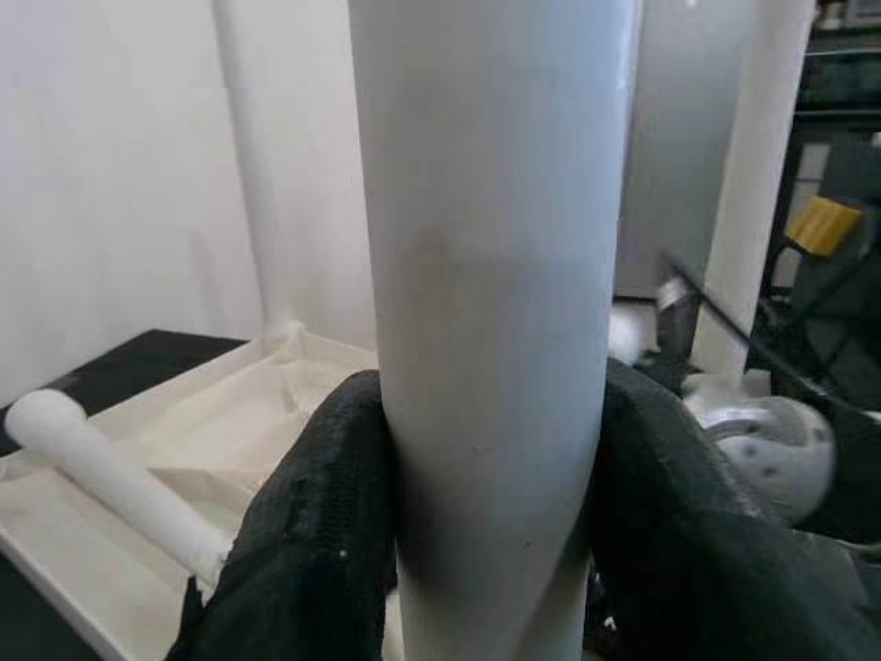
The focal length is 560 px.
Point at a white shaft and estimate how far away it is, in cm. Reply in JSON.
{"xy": [493, 102], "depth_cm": 5.8}
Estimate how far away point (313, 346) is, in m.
0.553
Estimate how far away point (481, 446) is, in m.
0.069
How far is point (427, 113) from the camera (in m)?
0.060
